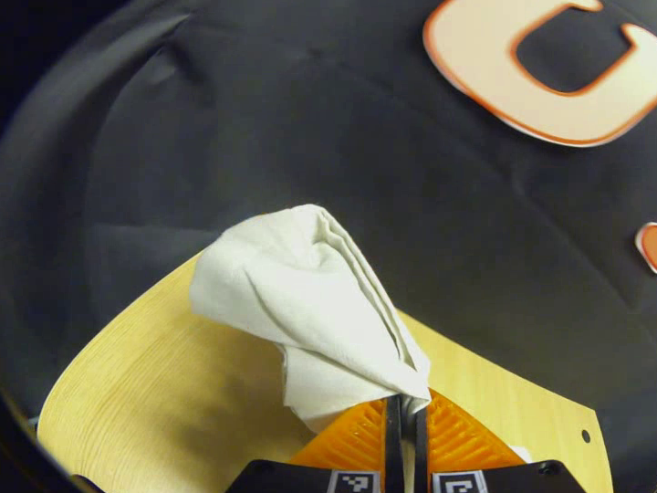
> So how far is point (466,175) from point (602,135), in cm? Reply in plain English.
As the crow flies, point (466,175) to point (602,135) is 19.9 cm.
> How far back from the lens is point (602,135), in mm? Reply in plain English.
Point (602,135) has a depth from the camera of 212 mm.
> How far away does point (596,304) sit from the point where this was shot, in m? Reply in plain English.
The camera sees point (596,304) at a depth of 0.320 m.
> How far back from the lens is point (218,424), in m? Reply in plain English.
Point (218,424) is at a depth of 0.247 m.
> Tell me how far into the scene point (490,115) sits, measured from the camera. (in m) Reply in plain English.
The distance between the lens and point (490,115) is 0.282 m.
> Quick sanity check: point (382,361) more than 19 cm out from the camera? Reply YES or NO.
NO
